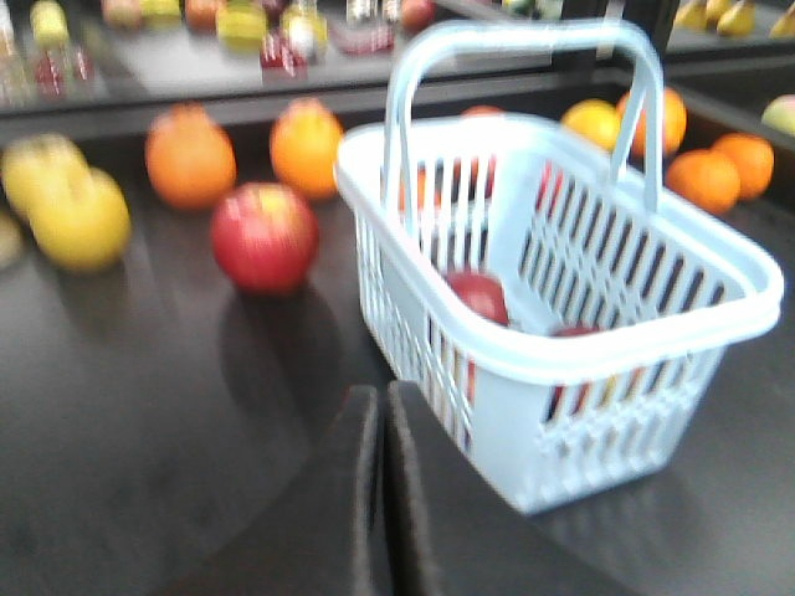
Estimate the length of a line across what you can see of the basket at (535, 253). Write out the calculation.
Real size ~ 22.0 cm
Edges: (378, 343), (660, 182)
Size in pixels = sqrt((660 - 378)**2 + (343 - 182)**2) = 325 px
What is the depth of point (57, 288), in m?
0.543
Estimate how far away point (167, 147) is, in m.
0.634
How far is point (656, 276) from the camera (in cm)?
41.3
